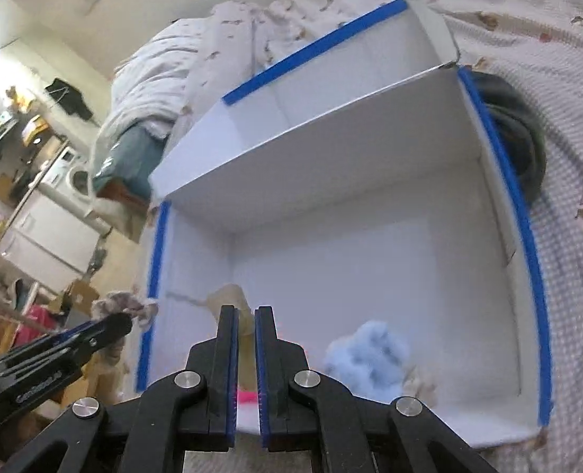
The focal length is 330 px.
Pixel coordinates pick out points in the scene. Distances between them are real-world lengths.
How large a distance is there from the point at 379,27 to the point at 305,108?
169 millimetres

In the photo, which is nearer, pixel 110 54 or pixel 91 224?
pixel 110 54

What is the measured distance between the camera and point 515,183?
0.482 feet

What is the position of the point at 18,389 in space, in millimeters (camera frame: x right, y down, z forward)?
(-139, 83, 111)

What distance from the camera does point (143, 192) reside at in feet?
2.069

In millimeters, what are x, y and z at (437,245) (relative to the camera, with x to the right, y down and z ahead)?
(136, 9, 280)

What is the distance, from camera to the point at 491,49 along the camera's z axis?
1.249 ft

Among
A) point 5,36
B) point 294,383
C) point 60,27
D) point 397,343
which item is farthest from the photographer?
point 5,36

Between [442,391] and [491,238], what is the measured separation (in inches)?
5.31

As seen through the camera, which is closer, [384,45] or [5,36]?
[384,45]

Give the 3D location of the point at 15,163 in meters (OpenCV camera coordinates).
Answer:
(-2.694, -0.739, 2.299)

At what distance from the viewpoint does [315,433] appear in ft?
0.212

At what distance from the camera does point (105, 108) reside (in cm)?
298.7

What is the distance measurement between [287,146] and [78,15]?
1847 mm

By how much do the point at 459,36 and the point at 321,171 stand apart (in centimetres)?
41.6

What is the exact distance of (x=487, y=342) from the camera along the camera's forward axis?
0.732ft

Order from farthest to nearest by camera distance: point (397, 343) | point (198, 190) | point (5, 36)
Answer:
1. point (5, 36)
2. point (198, 190)
3. point (397, 343)

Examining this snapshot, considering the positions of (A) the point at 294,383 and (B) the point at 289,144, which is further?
(B) the point at 289,144

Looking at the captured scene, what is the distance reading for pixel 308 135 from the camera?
10.48 inches

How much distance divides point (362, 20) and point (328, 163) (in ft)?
0.831

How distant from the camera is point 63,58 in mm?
2544

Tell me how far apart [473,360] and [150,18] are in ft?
6.019

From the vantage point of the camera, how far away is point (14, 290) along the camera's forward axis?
5.734 ft
